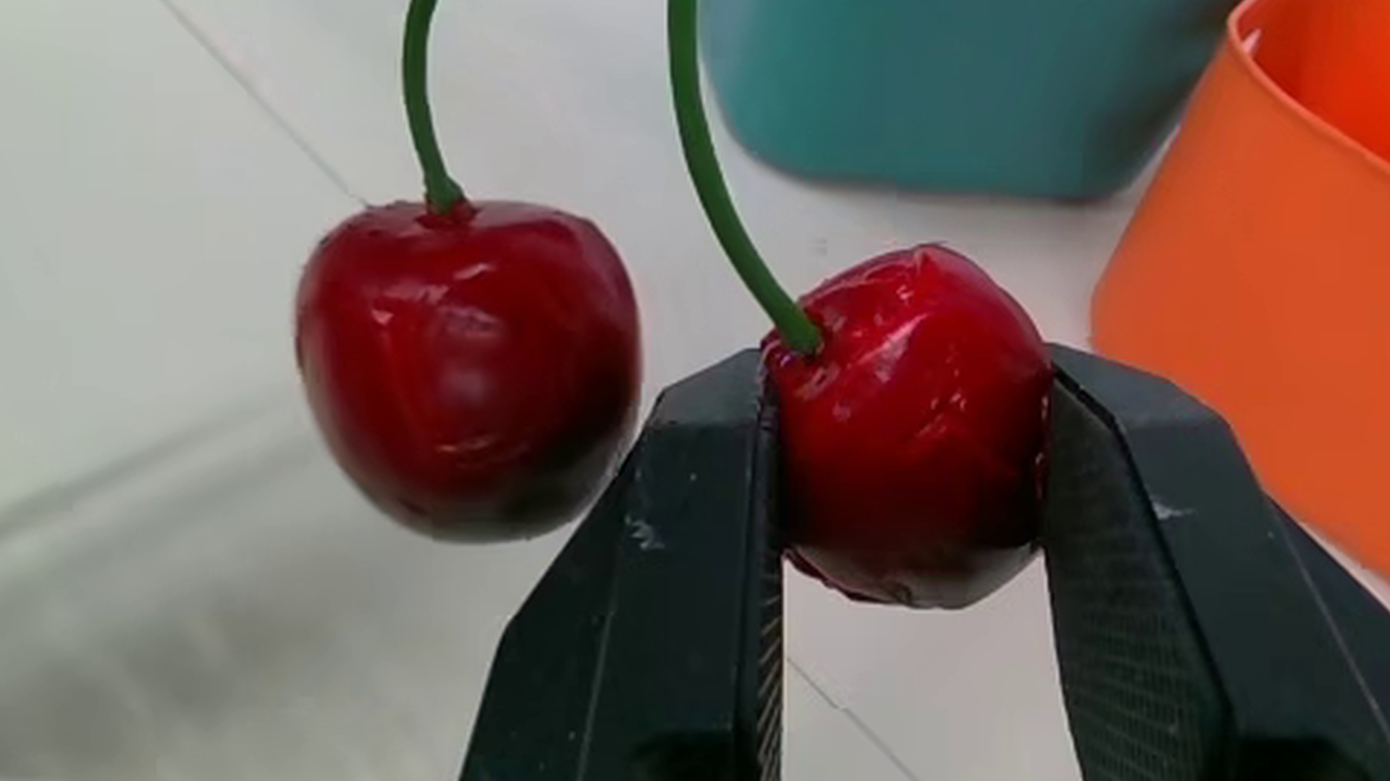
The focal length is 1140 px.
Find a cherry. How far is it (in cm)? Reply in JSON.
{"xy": [915, 413], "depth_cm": 8.4}
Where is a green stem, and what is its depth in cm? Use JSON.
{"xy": [439, 190], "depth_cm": 9.9}
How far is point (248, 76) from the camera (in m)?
0.444
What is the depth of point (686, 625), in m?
0.062
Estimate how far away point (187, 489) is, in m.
0.318
